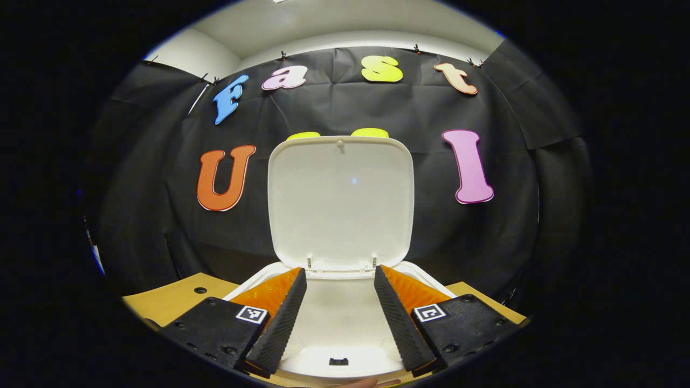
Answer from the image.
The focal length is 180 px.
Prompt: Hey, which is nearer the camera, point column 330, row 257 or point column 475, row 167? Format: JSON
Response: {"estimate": "point column 330, row 257"}

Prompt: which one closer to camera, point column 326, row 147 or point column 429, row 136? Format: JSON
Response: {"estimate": "point column 326, row 147"}

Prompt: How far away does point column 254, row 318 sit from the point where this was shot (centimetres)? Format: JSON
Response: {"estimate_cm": 6.0}

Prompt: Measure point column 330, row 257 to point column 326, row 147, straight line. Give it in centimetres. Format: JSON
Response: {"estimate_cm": 15.9}

